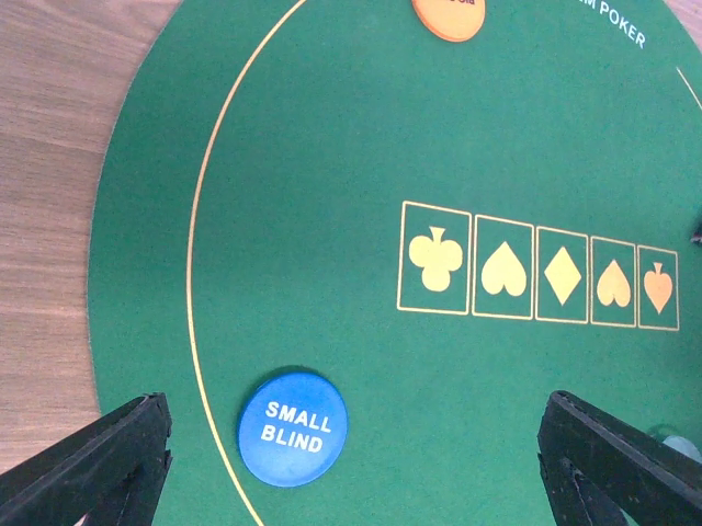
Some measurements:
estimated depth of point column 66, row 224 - 163mm
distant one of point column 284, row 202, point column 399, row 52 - Point column 399, row 52
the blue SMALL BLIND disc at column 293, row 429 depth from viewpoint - 184mm
